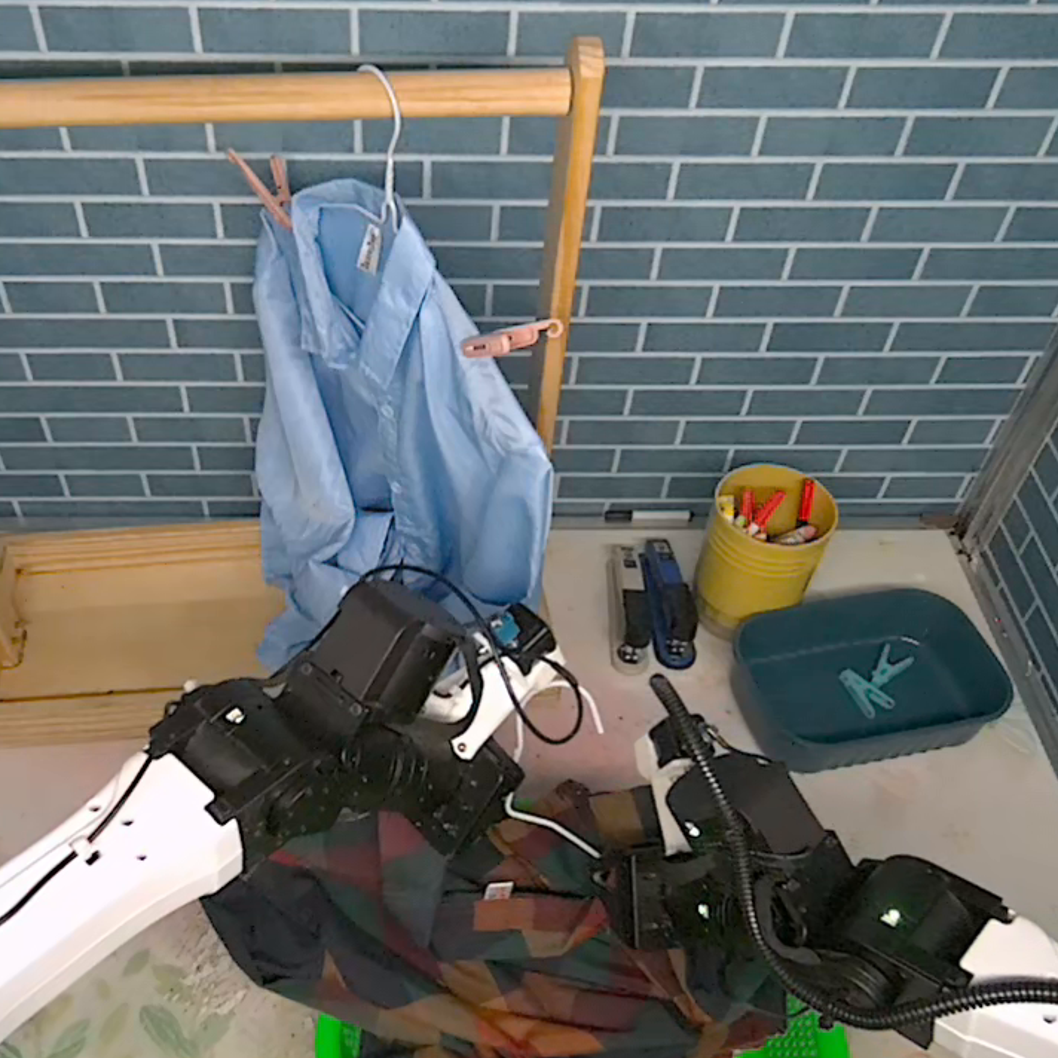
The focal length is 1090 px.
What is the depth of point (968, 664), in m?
1.075
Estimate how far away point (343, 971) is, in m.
0.734
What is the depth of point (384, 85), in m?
0.697
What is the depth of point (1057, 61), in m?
0.890
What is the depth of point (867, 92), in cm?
90.6
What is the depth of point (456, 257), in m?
1.012
